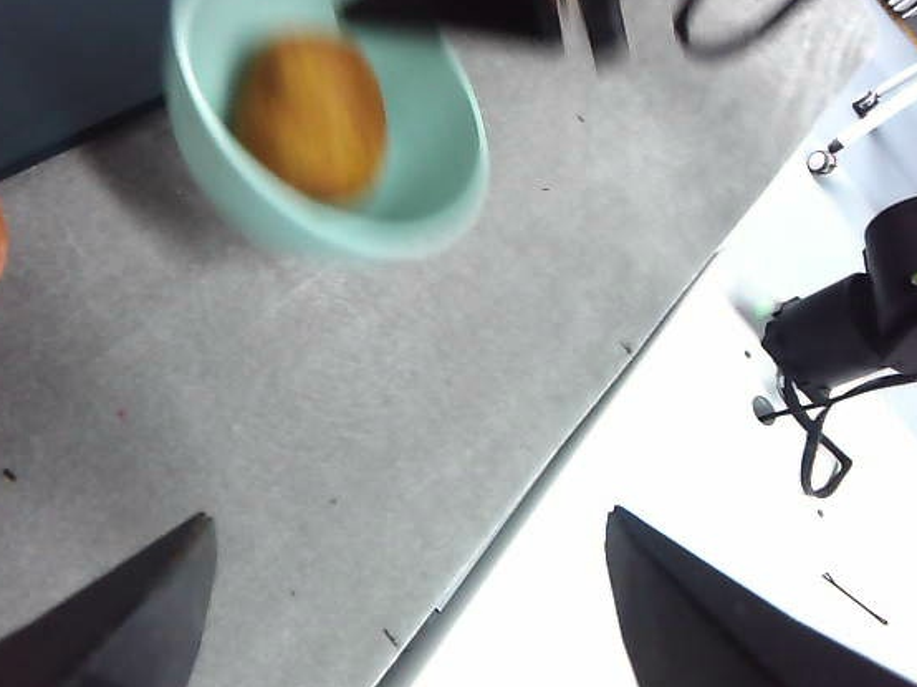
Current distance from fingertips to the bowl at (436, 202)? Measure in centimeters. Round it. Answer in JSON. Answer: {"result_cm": 22}
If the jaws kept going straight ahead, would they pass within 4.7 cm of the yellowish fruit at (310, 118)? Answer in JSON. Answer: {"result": false}
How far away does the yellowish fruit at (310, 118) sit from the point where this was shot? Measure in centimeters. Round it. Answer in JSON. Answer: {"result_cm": 30}
